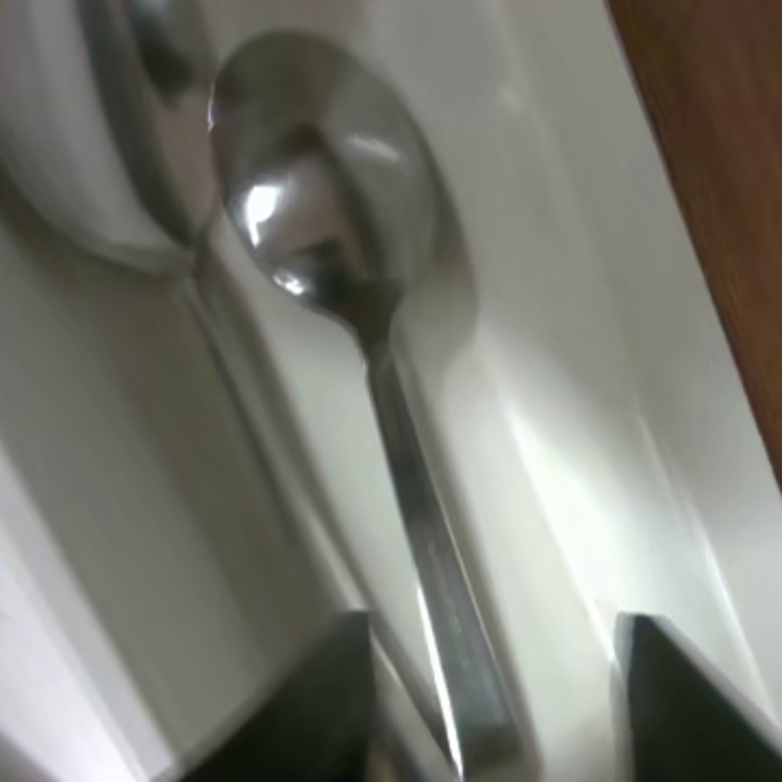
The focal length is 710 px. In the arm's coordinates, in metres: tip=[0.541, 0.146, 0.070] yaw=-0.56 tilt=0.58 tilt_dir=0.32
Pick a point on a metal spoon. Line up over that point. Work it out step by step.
Metal spoon: pixel (320, 155)
Spot straight below the gripper: (370, 542)
Offset right in the picture ~ -0.014 m
Offset up in the picture ~ 0.084 m
Picture right, in the arm's axes = (cos(yaw), sin(yaw)) = (cos(-0.56), sin(-0.56)) = (0.847, -0.531)
Picture up, in the arm's axes = (-sin(yaw), cos(yaw)) = (0.531, 0.847)
Move = offset right * picture right + offset up * picture up = -0.014 * (0.847, -0.531) + 0.084 * (0.531, 0.847) = (0.033, 0.079) m
Target = tip + move = (0.541, 0.146) + (0.033, 0.079) = (0.574, 0.225) m
Length of the move = sqrt(0.033**2 + 0.079**2) = 0.086 m
Already lined up (within 0.02 m)? 0.086 >= 0.02, so no
